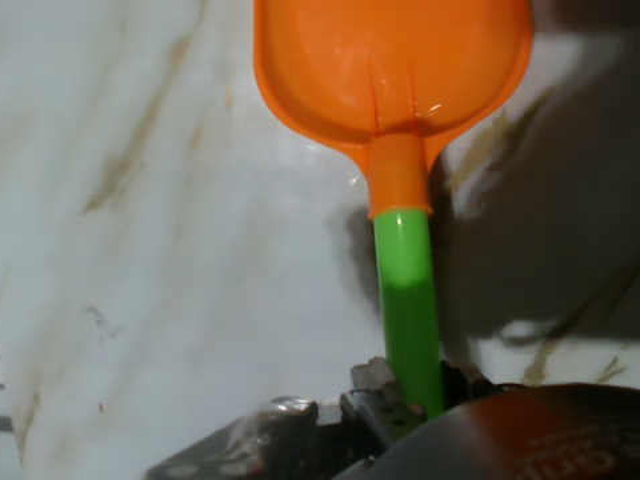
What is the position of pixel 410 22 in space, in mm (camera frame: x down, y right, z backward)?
(-69, 28, -192)

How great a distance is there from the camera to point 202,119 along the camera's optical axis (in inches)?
10.55

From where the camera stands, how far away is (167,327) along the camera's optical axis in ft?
0.983

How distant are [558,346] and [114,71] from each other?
0.764 ft

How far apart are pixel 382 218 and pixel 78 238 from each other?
174mm

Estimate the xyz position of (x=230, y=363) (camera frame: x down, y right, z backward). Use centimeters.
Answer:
(6.2, -4.5, -30.0)

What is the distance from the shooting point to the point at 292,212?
0.274 meters

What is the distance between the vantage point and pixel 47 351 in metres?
0.314

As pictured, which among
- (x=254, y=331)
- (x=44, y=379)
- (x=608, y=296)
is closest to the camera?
(x=608, y=296)

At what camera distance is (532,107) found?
0.247 meters

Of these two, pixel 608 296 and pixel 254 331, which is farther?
pixel 254 331

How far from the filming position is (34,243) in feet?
0.978

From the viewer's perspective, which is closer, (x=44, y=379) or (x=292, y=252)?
(x=292, y=252)

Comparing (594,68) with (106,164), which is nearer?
(594,68)

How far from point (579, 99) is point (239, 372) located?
19.7 centimetres

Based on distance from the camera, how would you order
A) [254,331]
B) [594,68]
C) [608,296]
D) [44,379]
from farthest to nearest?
1. [44,379]
2. [254,331]
3. [608,296]
4. [594,68]

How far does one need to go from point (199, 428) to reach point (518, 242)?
0.605 ft

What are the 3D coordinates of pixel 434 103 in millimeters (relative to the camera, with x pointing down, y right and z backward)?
(-44, 37, -197)

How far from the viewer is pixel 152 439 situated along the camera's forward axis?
0.319 m

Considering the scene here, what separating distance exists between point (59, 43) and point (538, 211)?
0.222 metres

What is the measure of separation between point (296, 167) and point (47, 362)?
0.172 meters

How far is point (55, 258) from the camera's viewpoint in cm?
29.9

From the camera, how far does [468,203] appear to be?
0.261 meters
